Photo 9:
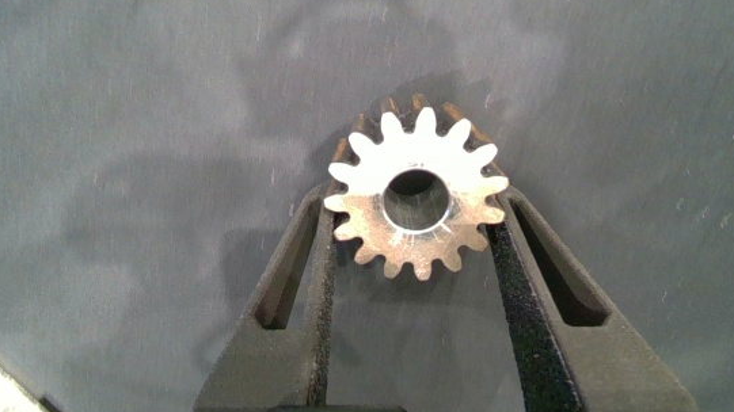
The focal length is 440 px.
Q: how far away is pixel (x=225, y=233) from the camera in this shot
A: 13.9 cm
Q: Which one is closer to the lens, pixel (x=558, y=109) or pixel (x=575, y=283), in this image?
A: Pixel (x=575, y=283)
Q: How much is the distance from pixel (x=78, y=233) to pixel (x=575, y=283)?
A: 14.5 cm
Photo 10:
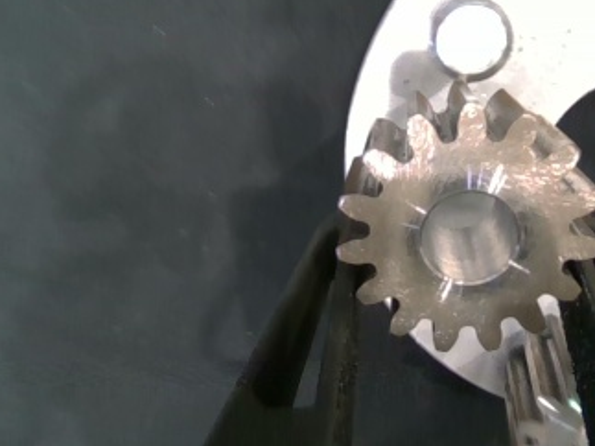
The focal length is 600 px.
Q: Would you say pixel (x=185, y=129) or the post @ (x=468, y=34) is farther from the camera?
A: Pixel (x=185, y=129)
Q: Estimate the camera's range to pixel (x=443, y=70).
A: 12.7 cm
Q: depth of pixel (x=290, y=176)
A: 15.3 cm
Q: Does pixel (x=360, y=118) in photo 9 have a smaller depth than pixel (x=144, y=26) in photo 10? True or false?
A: True
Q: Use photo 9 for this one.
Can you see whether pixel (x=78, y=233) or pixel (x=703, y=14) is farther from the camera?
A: Pixel (x=78, y=233)
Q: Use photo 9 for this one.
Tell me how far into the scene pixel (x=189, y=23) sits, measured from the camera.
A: 12.3 cm
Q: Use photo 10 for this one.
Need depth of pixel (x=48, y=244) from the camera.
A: 17.7 cm
